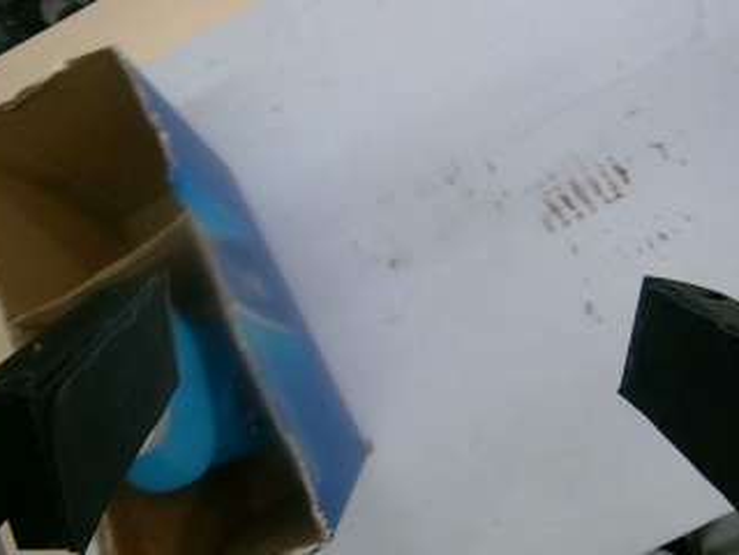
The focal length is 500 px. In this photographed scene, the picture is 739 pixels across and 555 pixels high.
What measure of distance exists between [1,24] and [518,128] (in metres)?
1.314

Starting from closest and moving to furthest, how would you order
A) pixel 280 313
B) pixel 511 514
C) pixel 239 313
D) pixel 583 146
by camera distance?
pixel 239 313 < pixel 280 313 < pixel 511 514 < pixel 583 146

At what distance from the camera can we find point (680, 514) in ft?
1.135

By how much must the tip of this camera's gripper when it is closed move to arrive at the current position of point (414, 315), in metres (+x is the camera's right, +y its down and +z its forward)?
(0.028, 0.020, 0.257)

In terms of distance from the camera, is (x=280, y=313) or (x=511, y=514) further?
(x=511, y=514)

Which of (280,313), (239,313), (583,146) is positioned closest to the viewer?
(239,313)

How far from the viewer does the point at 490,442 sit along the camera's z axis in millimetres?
358

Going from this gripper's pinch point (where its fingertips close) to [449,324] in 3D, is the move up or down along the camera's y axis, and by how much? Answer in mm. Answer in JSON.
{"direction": "down", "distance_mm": 27}

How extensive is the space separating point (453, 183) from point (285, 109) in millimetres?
145

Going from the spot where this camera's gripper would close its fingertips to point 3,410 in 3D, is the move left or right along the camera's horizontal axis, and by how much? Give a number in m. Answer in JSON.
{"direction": "left", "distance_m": 0.049}

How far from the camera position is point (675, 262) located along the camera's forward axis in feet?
1.194

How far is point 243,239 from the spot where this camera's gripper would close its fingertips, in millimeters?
207

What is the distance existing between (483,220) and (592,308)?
0.099m

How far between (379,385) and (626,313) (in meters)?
0.183

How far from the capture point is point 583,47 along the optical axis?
385 mm

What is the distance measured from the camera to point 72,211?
1.044 feet

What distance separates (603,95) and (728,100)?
0.087 meters

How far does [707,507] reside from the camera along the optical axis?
34.5 cm

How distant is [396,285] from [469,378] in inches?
3.35

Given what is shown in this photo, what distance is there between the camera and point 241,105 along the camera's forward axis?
0.397 m

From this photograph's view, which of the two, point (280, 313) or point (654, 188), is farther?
point (654, 188)

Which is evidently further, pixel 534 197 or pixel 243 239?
pixel 534 197

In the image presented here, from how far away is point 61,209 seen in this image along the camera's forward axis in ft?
1.009

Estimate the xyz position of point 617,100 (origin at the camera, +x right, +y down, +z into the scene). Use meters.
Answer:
(0.184, -0.132, 0.379)

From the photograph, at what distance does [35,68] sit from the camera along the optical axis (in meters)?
0.429

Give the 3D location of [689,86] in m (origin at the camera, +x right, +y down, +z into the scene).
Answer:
(0.235, -0.141, 0.377)

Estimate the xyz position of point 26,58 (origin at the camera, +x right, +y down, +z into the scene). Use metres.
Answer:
(-0.307, -0.195, 0.432)
